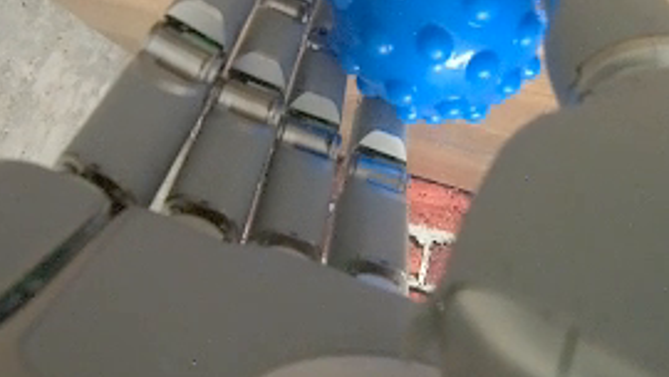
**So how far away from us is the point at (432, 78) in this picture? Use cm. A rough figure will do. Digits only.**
13

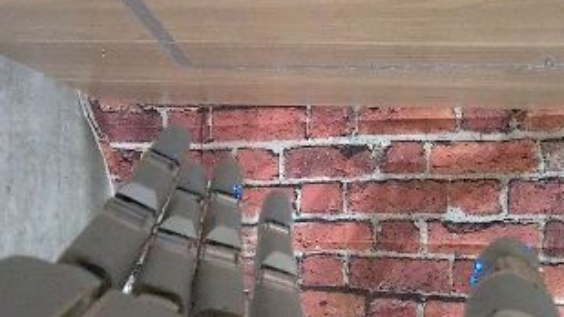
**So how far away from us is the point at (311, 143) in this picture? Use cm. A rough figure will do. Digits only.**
81

